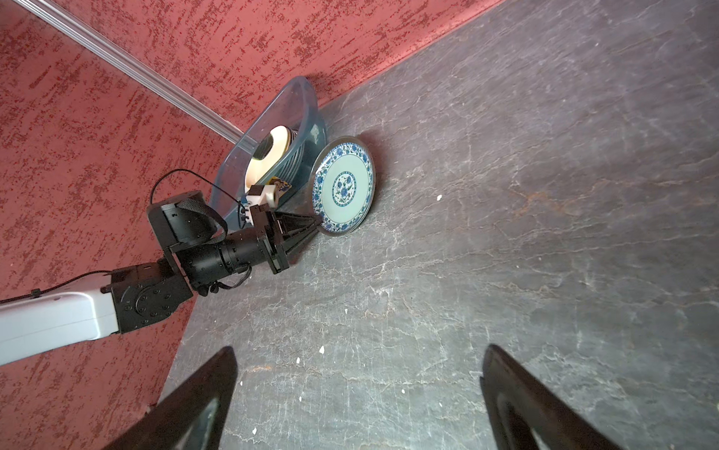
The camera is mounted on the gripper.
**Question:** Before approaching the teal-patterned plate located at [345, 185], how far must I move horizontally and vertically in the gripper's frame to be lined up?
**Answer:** Go 1.2 cm left and 5.3 cm down.

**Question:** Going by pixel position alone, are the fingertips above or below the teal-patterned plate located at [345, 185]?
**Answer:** In the camera image, the fingertips are below the teal-patterned plate located at [345, 185].

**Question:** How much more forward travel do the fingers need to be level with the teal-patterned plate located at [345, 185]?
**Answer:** Still 33.3 cm.

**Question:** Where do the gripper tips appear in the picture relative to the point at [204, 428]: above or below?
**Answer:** The gripper tips appear above the point at [204, 428] in the picture.

